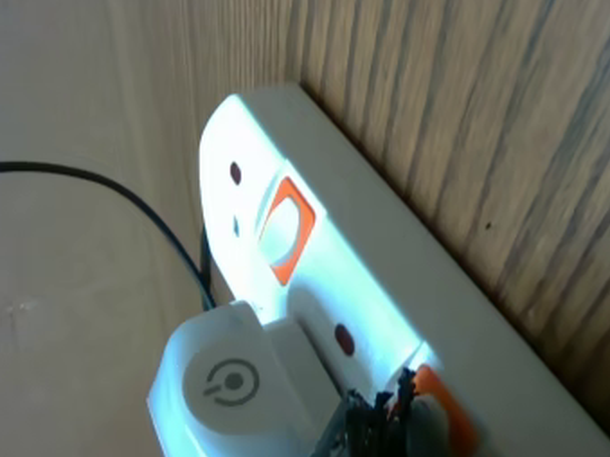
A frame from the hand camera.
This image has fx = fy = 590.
Query: Let me know the depth of pixel (553, 256). A rough figure will do.
Result: 9 centimeters
Query: What's the spatial distance between pixel (553, 256) and pixel (60, 162)? A rough figure will do.
Result: 44 centimeters
Query: pixel (184, 119) vs pixel (35, 396), which is further away
Result: Pixel (35, 396)
Query: From the viewpoint of this shot, is pixel (567, 303) under 5.9 centimeters away?
Result: No
Query: Pixel (112, 108) vs pixel (600, 281): how much deeper into the scene is the first? A rough figure will do.
Result: 37 centimeters
